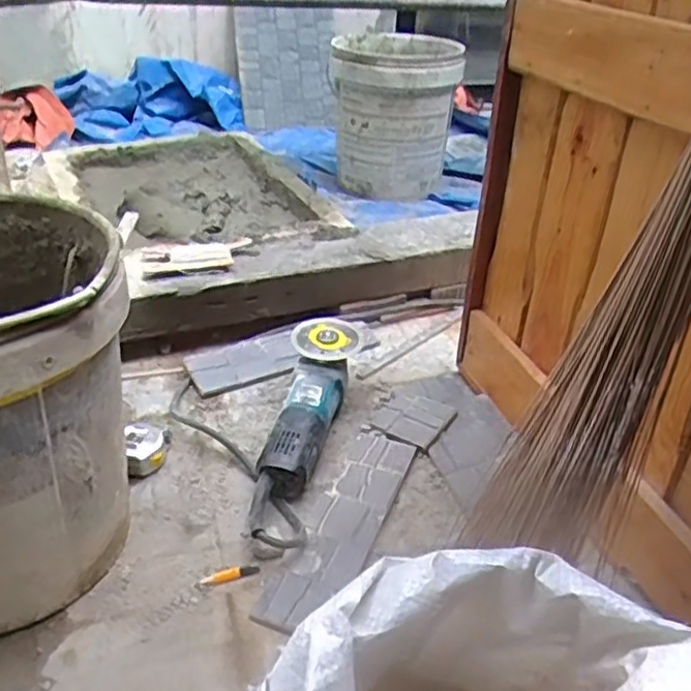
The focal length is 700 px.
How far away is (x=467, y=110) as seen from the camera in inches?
89.74

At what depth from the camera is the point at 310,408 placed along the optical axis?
86.0 cm

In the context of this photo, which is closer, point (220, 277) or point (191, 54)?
point (220, 277)

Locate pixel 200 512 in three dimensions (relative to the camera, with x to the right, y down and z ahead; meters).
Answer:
(-0.164, 0.188, 0.789)

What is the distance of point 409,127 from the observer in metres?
1.578

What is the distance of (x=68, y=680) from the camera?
2.009 feet

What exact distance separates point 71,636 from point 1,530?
0.136 m

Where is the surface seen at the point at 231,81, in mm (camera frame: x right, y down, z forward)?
(-329, -760, 2026)

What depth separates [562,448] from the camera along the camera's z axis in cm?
55.9

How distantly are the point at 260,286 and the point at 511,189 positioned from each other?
38.3cm

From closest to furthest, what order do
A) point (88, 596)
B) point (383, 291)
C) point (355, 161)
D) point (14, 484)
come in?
point (14, 484) < point (88, 596) < point (383, 291) < point (355, 161)

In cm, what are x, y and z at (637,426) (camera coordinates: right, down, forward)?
(23.2, 6.4, 55.7)

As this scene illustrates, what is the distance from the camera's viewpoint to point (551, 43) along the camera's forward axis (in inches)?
29.88

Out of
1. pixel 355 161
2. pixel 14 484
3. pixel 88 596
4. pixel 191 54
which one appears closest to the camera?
pixel 14 484

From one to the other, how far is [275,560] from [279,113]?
165.1 cm

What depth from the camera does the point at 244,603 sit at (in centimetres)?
68.7

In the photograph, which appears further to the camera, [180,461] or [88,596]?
[180,461]

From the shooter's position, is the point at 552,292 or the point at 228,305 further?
the point at 228,305

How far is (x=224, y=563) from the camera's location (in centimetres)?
72.4

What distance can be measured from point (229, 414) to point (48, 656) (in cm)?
37.8

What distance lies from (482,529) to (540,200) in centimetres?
40.3

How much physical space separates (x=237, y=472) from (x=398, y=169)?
0.991 metres

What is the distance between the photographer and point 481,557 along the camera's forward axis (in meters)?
0.415
